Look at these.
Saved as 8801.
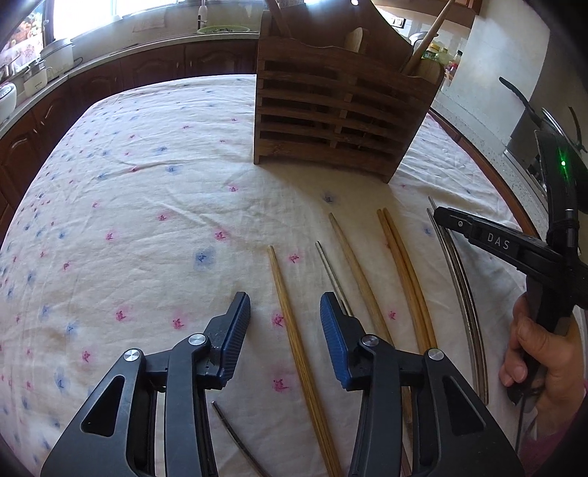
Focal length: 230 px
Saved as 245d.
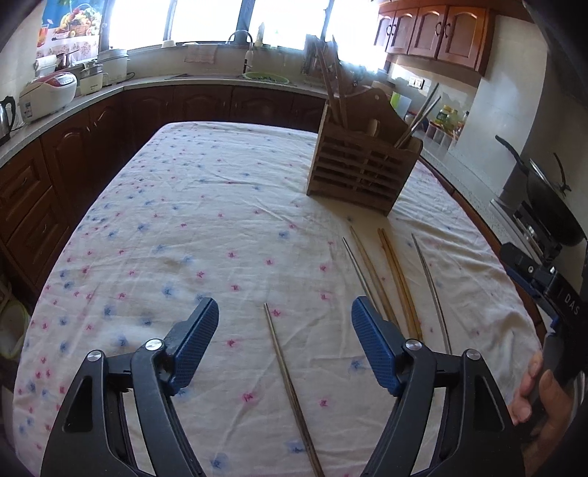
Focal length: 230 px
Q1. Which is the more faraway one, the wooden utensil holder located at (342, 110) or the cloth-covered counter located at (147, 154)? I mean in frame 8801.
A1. the cloth-covered counter

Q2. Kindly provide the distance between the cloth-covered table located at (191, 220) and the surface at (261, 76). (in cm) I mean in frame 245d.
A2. about 140.4 centimetres

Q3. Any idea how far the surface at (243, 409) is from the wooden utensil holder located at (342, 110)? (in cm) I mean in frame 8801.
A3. about 21.2 centimetres

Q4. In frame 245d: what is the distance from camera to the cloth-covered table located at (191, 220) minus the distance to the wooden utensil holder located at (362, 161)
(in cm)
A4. about -4.1 centimetres

